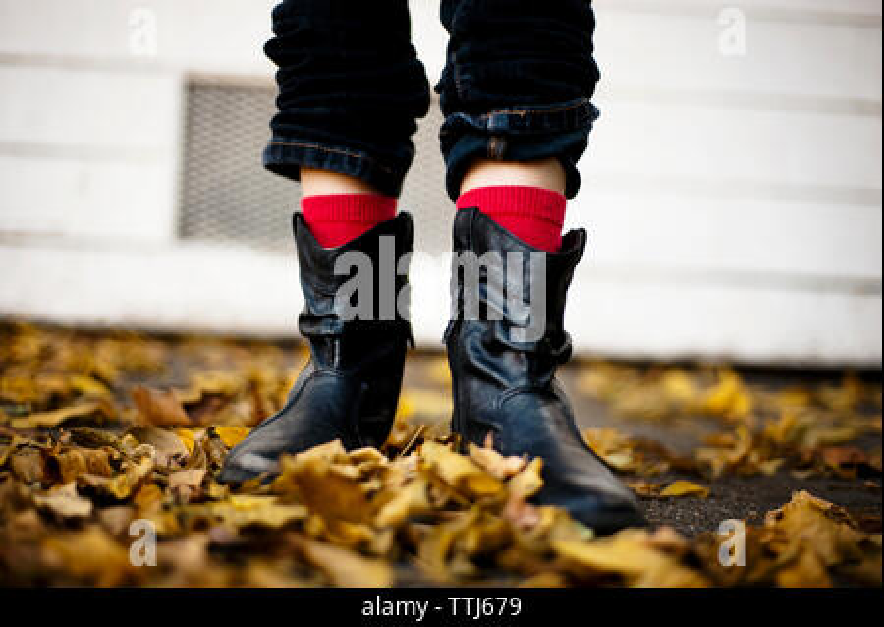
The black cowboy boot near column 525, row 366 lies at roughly ninety-two centimetres from the camera.
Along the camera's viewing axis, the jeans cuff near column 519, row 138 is ninety-three centimetres out.
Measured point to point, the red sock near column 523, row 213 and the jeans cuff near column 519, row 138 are seven centimetres apart.
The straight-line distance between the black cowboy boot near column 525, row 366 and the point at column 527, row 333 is three centimetres.
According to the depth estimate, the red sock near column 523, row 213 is ninety-five centimetres from the camera.
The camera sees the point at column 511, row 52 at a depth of ninety-two centimetres.
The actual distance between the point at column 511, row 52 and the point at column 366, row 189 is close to twenty-one centimetres.
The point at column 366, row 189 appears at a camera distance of one hundred three centimetres.
